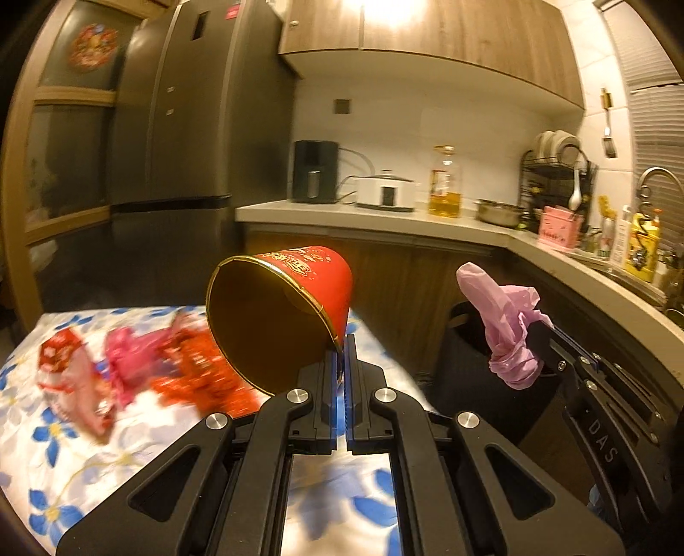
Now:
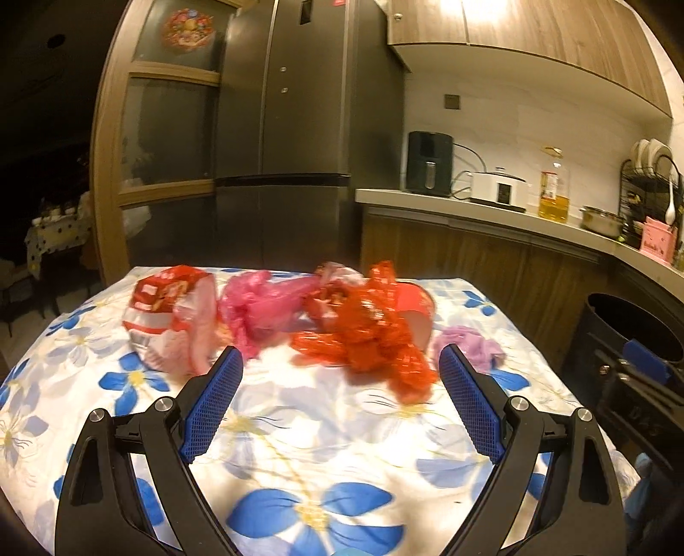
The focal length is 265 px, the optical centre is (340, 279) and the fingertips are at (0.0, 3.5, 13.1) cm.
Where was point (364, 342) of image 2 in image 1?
[198, 388]
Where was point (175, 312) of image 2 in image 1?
[62, 380]
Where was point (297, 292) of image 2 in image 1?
[151, 345]
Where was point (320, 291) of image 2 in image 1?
[171, 341]
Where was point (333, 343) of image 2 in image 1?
[183, 386]
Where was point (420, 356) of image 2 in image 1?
[249, 394]
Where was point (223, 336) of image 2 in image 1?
[104, 389]
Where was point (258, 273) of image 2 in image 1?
[122, 329]
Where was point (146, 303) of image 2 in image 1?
[49, 364]
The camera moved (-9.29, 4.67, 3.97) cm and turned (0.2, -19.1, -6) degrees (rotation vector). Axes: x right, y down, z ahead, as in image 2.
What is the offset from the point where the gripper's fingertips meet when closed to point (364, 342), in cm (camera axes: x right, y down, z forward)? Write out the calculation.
In image 1: (198, 388)
Lens distortion: too large to triangulate
Depth by eye ~ 21.9 cm
Right of the camera = (x - centre x) * depth / focal length = (364 - 340) * 21.9 / 265 = 2.0 cm
Down from the camera = (y - centre y) * depth / focal length = (342 - 279) * 21.9 / 265 = 5.2 cm
Offset = (right, down, depth) - fingertips = (2.0, 5.2, 21.9) - (0.0, 3.5, 13.1) = (2.0, 1.7, 8.8) cm
Would the fingertips close on that exact spot? no
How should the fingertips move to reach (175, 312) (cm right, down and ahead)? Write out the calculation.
In image 1: (62, 380)
Lens distortion: too large to triangulate
Depth by eye ~ 16.4 cm
Right of the camera ~ -11.9 cm
Down from the camera ~ 2.3 cm
Offset = (right, down, depth) - fingertips = (-11.9, 2.3, 16.4) - (0.0, 3.5, 13.1) = (-11.9, -1.2, 3.3) cm
Would the fingertips close on that exact spot? no
